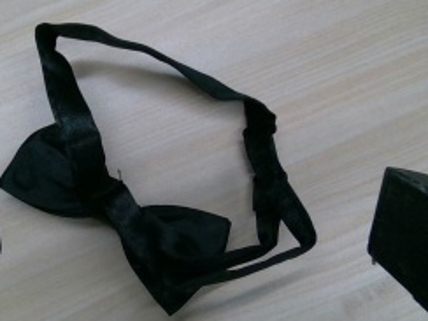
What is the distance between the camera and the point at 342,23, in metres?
roughly 0.214 m
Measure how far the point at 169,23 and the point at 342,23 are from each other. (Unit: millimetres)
roughly 91 mm
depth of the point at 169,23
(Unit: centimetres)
roughly 19.7 cm
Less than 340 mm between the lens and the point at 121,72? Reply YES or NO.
YES
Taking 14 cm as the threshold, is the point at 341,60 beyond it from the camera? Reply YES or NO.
YES
